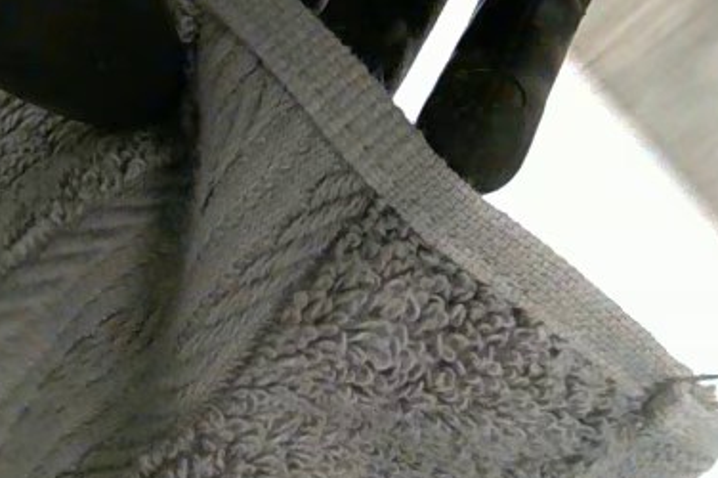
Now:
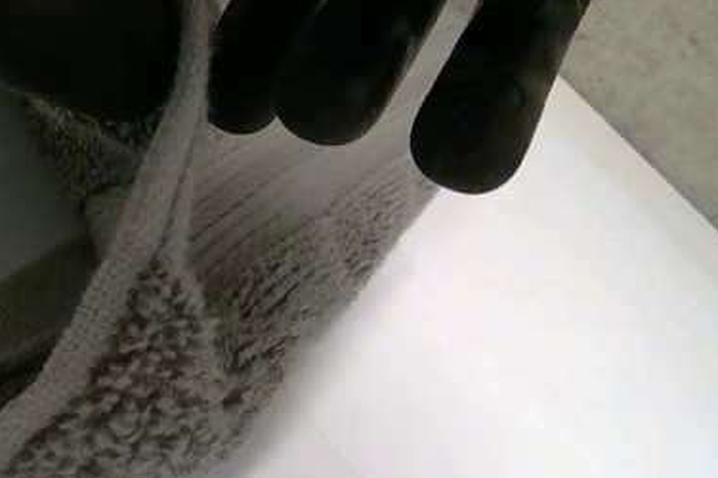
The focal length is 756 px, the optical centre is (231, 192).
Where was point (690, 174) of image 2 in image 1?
out of view
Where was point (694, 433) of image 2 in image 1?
out of view
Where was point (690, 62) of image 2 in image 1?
out of view
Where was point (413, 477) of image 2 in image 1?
out of view
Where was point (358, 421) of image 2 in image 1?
out of view
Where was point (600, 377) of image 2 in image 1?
out of view
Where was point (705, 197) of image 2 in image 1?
out of view
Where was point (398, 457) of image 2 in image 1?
out of view
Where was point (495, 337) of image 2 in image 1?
out of view
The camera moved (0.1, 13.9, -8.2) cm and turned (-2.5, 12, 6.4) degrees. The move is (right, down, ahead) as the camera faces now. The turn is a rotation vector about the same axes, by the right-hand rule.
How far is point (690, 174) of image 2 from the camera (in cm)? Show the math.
In image 1: out of view, so can't triangulate
Depth ≈ 58.7 cm
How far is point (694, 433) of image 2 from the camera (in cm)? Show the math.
In image 1: out of view, so can't triangulate
Depth ≈ 28.1 cm
